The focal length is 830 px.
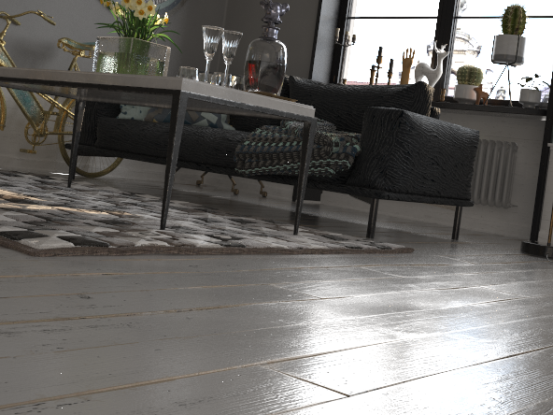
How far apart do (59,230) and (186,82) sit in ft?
2.22

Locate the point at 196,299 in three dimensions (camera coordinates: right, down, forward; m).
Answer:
(-0.16, 0.18, 1.63)

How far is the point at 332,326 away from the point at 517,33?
3914 millimetres

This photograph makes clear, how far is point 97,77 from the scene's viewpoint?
2851 mm

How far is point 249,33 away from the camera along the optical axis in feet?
20.8

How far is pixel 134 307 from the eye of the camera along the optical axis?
4.86 ft

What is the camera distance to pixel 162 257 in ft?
7.07

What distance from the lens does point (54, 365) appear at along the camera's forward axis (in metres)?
1.05

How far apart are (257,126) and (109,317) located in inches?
137

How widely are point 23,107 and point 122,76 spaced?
2484 mm

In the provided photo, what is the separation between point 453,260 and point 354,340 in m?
1.81

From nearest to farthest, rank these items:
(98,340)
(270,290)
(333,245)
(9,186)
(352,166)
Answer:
(98,340) < (270,290) < (333,245) < (9,186) < (352,166)

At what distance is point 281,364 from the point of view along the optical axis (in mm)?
1219

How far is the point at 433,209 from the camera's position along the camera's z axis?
562cm

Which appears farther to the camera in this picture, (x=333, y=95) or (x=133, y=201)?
(x=333, y=95)

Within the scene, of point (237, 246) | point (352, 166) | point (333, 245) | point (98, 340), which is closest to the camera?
point (98, 340)

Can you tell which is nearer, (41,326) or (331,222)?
(41,326)

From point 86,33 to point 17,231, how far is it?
3.72m

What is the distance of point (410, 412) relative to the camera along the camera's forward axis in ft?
3.49

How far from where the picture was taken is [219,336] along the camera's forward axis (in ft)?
4.38

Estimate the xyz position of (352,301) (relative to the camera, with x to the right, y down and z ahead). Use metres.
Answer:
(0.17, 0.21, 1.89)

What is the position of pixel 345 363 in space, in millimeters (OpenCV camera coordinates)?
(105, 236, 1281)

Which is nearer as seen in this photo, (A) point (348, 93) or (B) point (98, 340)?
(B) point (98, 340)
